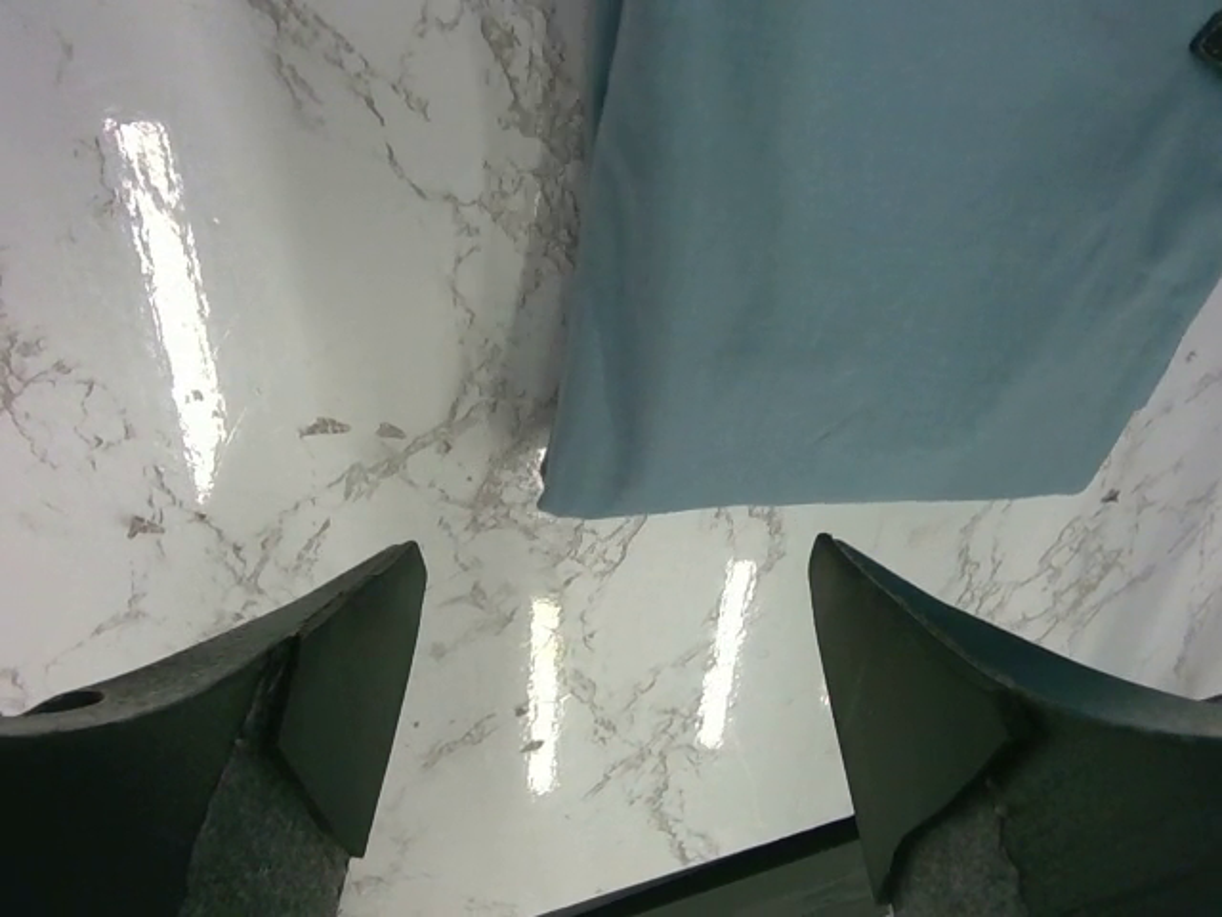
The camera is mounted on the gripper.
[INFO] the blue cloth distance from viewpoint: 24.3cm
